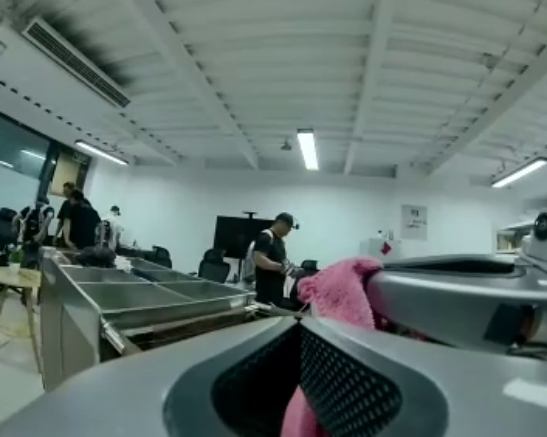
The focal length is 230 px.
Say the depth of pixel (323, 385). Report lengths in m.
0.090 m
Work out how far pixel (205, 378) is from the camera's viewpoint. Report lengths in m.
0.064 m
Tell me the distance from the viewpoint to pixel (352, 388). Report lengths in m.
0.073 m
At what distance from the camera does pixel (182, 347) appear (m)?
0.082 m
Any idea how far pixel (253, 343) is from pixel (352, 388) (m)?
0.040 m
